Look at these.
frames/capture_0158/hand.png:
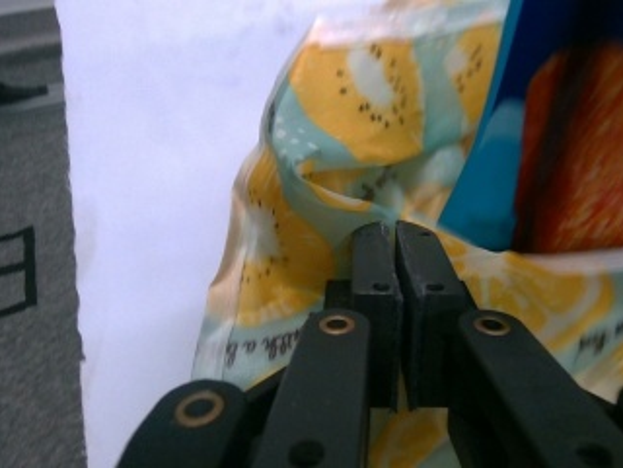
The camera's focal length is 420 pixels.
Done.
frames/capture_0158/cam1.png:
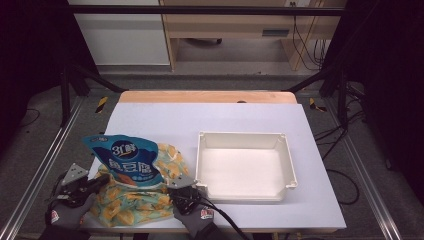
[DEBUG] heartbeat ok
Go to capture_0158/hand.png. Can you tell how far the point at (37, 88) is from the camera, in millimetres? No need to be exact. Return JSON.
{"value_mm": 1156}

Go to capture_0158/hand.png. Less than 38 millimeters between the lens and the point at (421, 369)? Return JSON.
{"value": false}

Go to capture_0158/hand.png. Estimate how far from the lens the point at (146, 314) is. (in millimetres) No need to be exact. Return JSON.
{"value_mm": 153}

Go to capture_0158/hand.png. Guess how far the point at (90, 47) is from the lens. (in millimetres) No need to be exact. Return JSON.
{"value_mm": 242}

